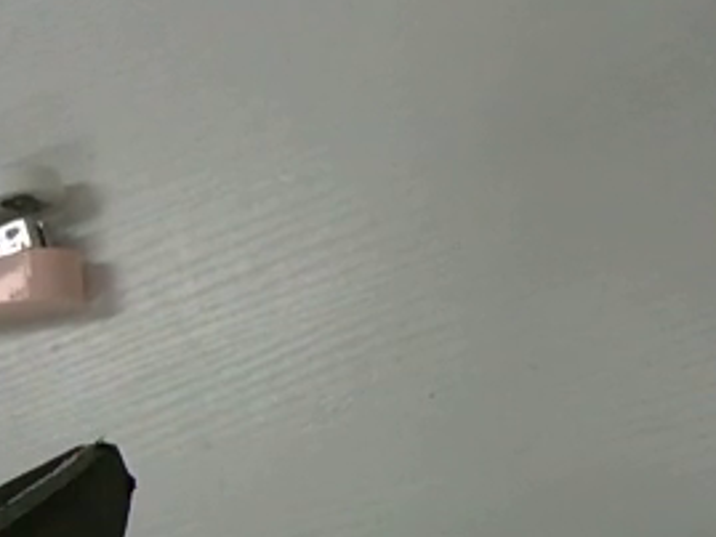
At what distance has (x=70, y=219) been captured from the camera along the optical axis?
330 mm

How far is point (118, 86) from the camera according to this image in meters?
0.334

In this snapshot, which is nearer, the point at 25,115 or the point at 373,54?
the point at 373,54

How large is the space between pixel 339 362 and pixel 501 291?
0.166ft

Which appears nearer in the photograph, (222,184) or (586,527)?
(586,527)

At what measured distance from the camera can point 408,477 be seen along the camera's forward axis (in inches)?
11.41

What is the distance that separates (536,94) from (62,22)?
6.01 inches

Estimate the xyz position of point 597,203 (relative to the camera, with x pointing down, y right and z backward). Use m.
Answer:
(-0.018, 0.067, -0.291)

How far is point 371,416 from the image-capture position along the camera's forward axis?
295 mm

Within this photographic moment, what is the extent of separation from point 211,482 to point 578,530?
105mm

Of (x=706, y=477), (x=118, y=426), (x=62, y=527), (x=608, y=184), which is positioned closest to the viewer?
(x=62, y=527)

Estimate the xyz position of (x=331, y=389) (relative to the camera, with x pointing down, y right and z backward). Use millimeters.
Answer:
(35, -7, -300)

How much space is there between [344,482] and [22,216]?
12.3 centimetres

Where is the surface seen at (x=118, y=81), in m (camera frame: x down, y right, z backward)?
(-0.058, -0.074, -0.334)

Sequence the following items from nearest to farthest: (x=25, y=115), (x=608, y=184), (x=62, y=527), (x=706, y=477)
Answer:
(x=62, y=527), (x=706, y=477), (x=608, y=184), (x=25, y=115)

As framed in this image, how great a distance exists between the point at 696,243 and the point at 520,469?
0.257 ft

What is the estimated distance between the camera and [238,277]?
1.026 feet

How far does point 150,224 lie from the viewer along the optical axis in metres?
0.323

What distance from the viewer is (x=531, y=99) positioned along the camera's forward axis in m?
0.301

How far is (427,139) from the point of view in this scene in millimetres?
306

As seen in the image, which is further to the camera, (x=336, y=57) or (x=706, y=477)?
(x=336, y=57)

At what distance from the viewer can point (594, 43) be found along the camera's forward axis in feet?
0.982

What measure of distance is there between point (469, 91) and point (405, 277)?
0.057m
